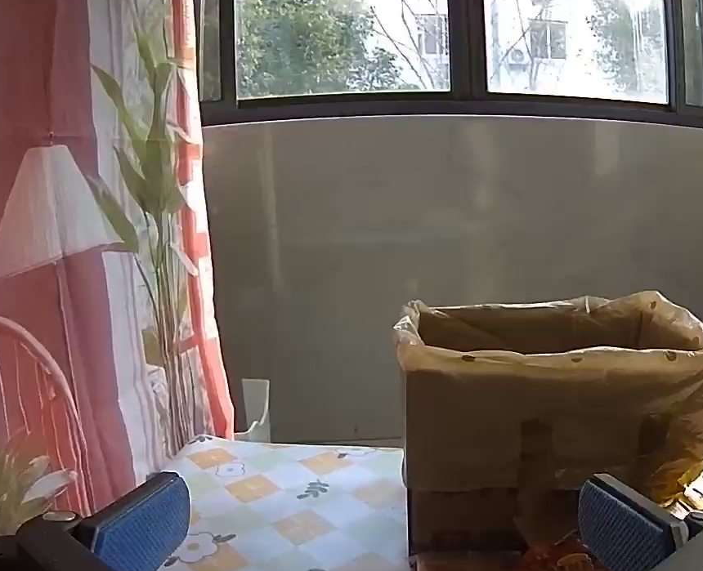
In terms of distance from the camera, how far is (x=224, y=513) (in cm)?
66.3

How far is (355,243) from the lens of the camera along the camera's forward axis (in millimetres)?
1748

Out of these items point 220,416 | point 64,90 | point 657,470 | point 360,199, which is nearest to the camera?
point 657,470

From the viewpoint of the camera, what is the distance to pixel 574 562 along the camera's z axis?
1.416 ft

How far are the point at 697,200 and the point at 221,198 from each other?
1481 millimetres

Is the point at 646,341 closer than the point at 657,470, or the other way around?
the point at 657,470

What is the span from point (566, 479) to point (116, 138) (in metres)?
0.642

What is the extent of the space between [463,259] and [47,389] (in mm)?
1374

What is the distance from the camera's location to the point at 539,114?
179.7cm

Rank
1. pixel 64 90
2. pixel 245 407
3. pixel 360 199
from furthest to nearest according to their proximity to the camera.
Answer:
pixel 360 199 → pixel 245 407 → pixel 64 90

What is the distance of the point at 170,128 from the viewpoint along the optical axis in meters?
0.886

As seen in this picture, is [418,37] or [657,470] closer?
[657,470]

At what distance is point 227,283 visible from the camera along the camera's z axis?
69.26 inches

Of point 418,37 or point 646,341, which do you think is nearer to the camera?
point 646,341

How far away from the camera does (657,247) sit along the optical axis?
176.8 centimetres

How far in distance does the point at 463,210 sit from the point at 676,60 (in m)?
0.955

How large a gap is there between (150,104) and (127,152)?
0.107 meters

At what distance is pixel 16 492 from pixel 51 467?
0.067 m

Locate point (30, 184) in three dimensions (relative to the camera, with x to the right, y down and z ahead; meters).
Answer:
(-0.313, -0.103, 0.535)

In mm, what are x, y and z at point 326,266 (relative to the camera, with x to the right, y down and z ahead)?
(-72, -54, 1758)

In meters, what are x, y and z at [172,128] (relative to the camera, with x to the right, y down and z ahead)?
(-0.276, -0.244, 0.896)

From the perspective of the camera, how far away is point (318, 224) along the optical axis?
1.734 meters

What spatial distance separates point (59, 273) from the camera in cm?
59.1
